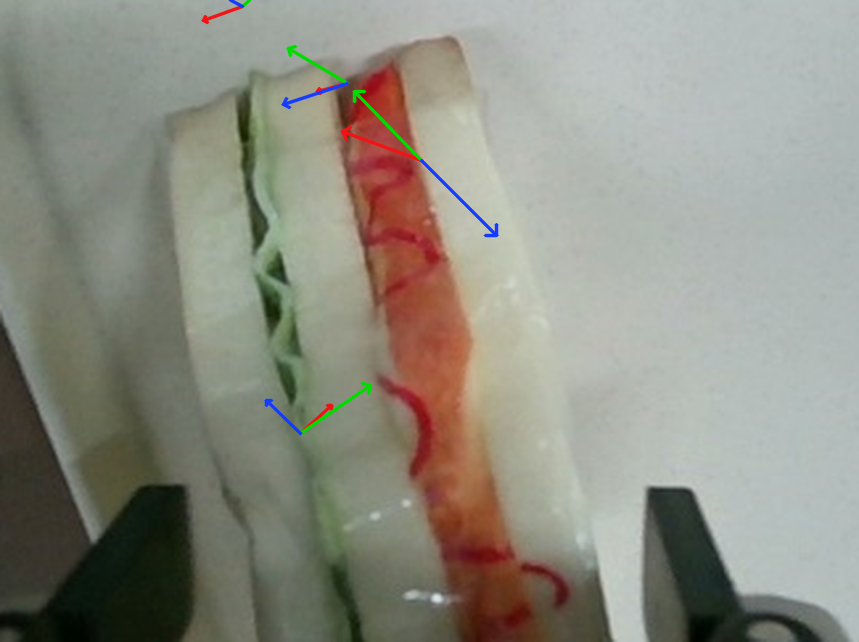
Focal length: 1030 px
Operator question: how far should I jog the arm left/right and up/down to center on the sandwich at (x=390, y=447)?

Just 0.2cm to the left and 2.5cm up.

